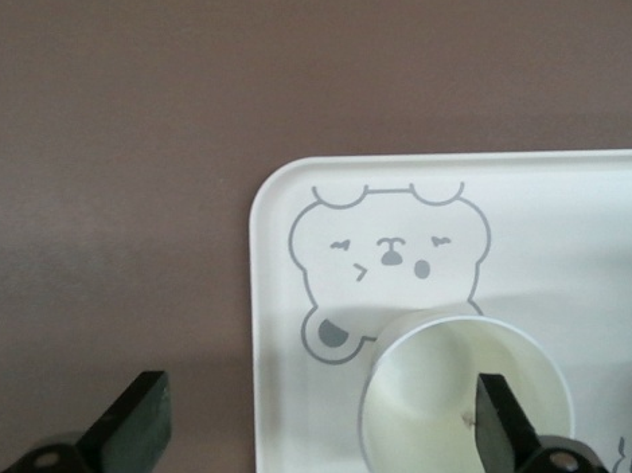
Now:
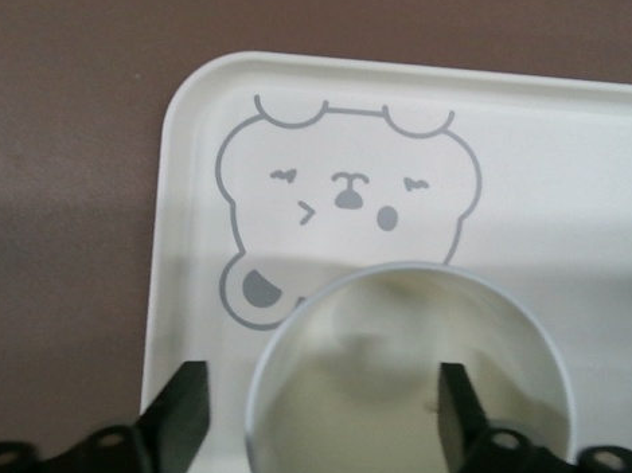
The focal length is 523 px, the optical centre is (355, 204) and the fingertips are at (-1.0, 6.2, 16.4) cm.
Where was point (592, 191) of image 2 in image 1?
[574, 230]
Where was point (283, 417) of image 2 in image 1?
[363, 431]
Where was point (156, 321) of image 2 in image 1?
[260, 367]
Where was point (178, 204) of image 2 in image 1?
[265, 277]
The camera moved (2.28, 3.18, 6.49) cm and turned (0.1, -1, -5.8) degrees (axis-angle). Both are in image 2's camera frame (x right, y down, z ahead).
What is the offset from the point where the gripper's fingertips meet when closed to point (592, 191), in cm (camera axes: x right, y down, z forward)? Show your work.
In image 1: (574, 230)
Lens distortion: small
Corrected for the turn = (574, 230) rotated by (-0.1, 1, 5.8) degrees = (581, 254)
Disparity in y = 254 - 191 = 63 px
Pixels from centre = 254 - 204 = 50 px
Depth = (focal length × move down - pixels from centre × move ahead) / disparity = (523 × 3.18 - 50 × 6.49) / 63 = (1663.14 - 324.5) / 63 = 1338.64 / 63 = 21.2 cm
Right of the camera = (x - centre x) × depth / focal length = (592 - 355) × 21.2 / 523 = 9.6 cm
Down from the camera = (y - centre y) × depth / focal length = (191 - 204) × 21.2 / 523 = -0.5 cm
From the fingertips = (right, down, depth) - fingertips = (9.6, -0.5, 21.2) - (-1.0, 6.2, 16.4) = (10.6, -6.7, 4.8) cm
Between the fingers? no
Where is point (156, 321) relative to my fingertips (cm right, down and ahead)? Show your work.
In image 1: (260, 367)
Lens distortion: small
Corrected for the turn = (260, 367) rotated by (-0.1, 1, 5.8) degrees = (253, 358)
Disparity in x = 253 - 156 = 97 px
Pixels from centre = 253 - 355 = -102 px
Depth = (focal length × move right - pixels from centre × move ahead) / disparity = (523 × 2.28 - (-102) × 6.49) / 97 = (1192.44 - (-661.98)) / 97 = 1854.42 / 97 = 19.1 cm
Right of the camera = (x - centre x) × depth / focal length = (156 - 355) × 19.1 / 523 = -7.3 cm
Down from the camera = (y - centre y) × depth / focal length = (321 - 204) × 19.1 / 523 = 4.3 cm
From the fingertips = (right, down, depth) - fingertips = (-7.3, 4.3, 19.1) - (-1.0, 6.2, 16.4) = (-6.3, -1.9, 2.7) cm
Between the fingers? no
